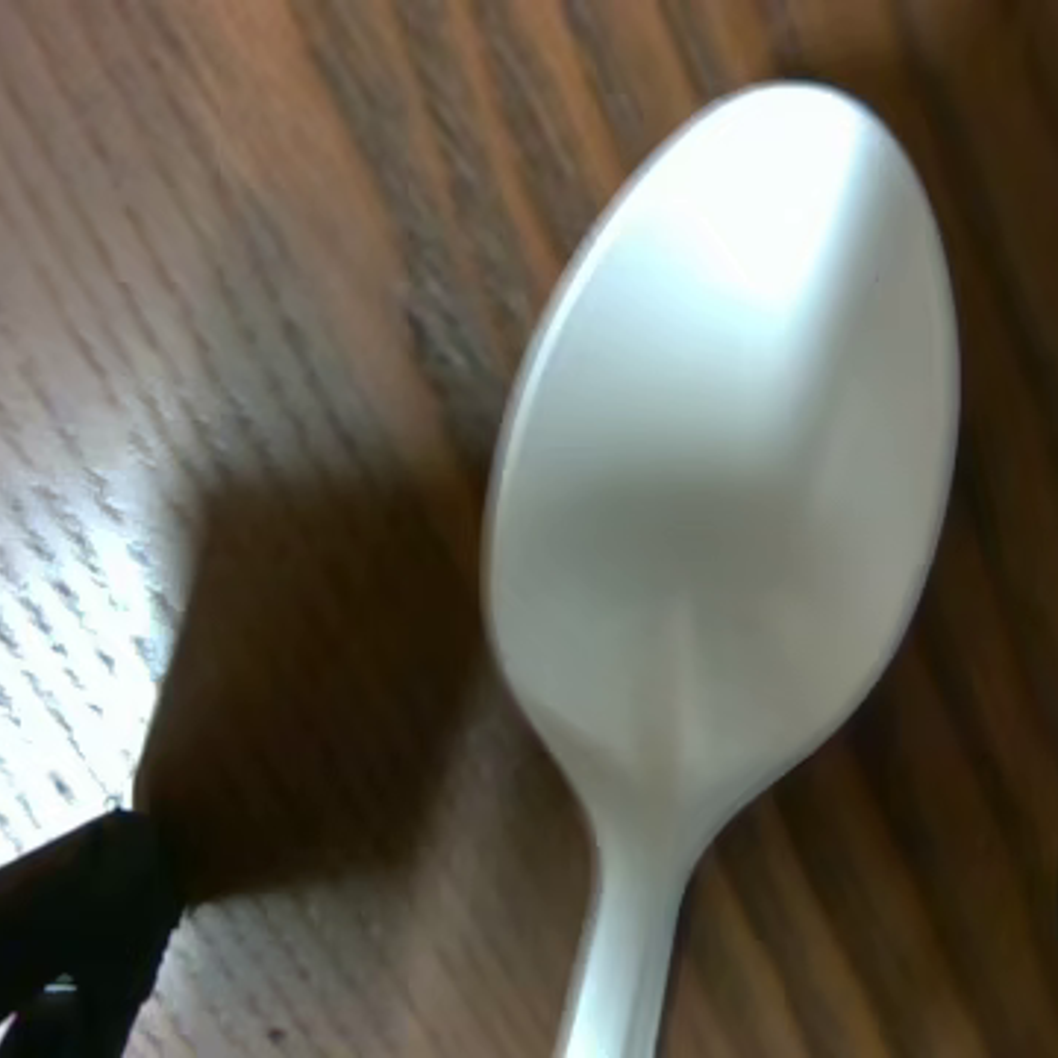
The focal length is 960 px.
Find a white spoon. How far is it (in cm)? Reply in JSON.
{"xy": [730, 436], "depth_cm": 8.8}
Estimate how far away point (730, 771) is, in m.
0.101
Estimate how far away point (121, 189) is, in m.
0.083
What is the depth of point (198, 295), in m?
0.086
